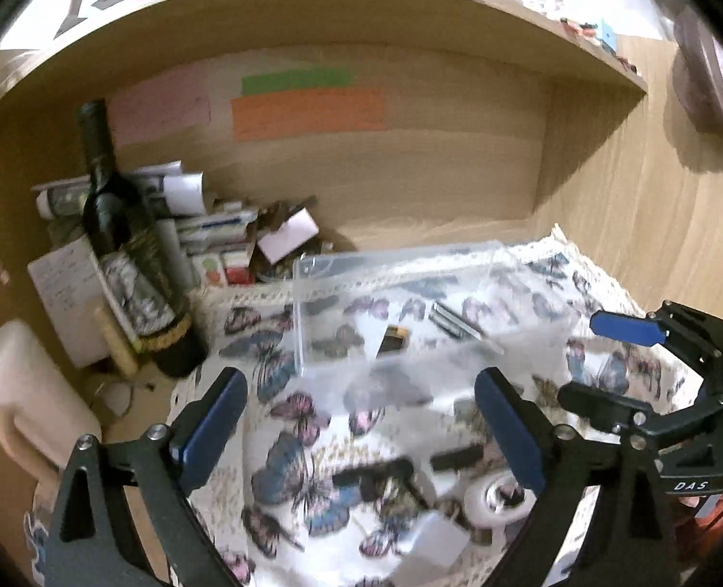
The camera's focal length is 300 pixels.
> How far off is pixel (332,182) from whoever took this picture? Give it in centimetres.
39.5 centimeters
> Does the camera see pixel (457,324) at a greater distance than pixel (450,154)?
No
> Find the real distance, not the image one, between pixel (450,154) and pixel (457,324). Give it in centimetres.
26.9 centimeters
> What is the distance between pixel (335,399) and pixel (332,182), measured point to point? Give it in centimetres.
29.7 centimeters
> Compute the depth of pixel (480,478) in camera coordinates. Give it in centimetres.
18.4 centimeters
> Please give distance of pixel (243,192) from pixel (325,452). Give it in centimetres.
33.6 centimeters
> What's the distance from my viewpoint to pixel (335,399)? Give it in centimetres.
22.1 centimeters
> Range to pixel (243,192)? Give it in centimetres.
36.5 centimeters
